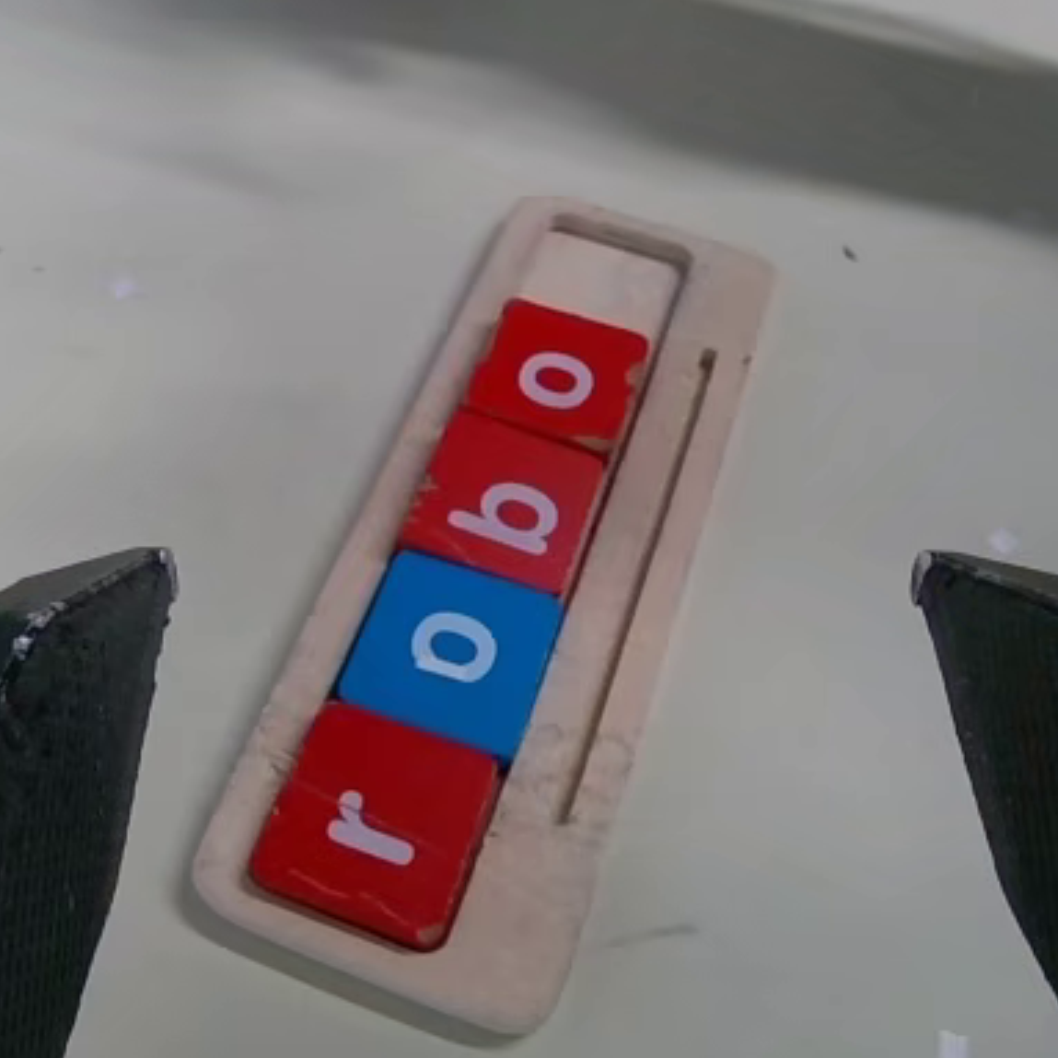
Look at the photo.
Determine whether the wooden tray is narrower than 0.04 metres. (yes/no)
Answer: No.
